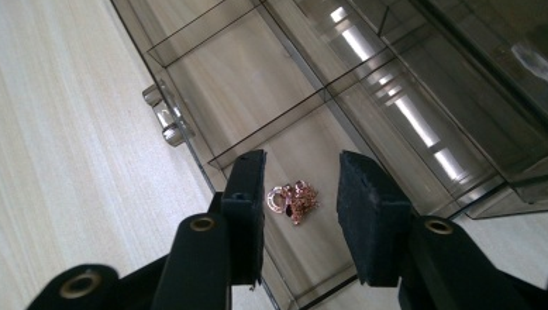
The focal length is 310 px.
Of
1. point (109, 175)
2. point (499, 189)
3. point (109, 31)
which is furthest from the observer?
point (109, 31)

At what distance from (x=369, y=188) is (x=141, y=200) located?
128mm

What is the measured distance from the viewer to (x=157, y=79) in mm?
147

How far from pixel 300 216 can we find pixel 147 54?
0.130 meters

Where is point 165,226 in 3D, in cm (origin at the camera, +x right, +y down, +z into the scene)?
(-5.6, 3.6, 15.6)

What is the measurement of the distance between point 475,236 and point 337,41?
117 millimetres

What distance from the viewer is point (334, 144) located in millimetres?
154

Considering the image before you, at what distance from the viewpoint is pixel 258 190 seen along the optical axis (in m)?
0.079

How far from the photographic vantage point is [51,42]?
0.640ft

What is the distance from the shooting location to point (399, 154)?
0.488ft

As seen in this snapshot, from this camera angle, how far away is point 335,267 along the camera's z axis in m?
0.141

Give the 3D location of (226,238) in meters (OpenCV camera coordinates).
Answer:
(-0.010, 0.017, 0.064)

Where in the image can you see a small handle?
(166,116)

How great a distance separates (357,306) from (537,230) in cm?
8.6

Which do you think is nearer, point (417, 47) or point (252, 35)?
point (417, 47)

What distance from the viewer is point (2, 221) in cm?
16.9

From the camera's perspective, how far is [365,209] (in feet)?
0.255

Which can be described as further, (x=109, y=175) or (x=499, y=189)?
(x=109, y=175)
